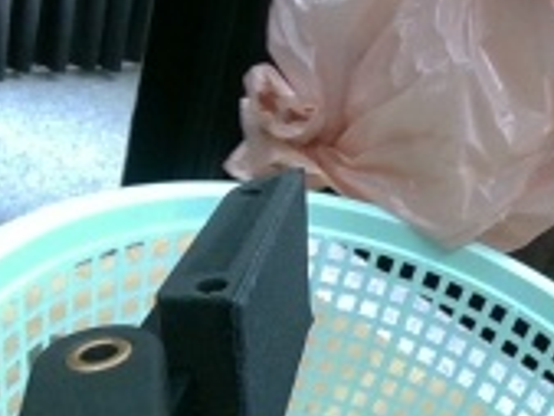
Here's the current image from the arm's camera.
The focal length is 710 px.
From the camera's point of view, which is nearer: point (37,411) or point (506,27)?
point (37,411)
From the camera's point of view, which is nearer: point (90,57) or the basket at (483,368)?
the basket at (483,368)
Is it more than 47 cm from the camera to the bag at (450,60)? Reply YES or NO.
NO
